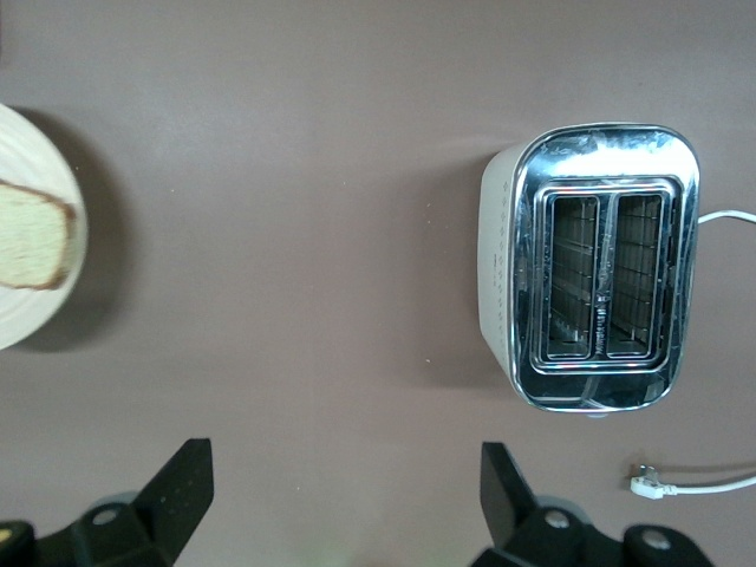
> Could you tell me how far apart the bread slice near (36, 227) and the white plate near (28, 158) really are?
Approx. 8.2 centimetres.
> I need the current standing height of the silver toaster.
Approx. 18.7 centimetres.
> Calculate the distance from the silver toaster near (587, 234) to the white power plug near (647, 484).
Approx. 40.6 centimetres.
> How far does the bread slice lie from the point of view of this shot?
Approx. 54.2 centimetres.
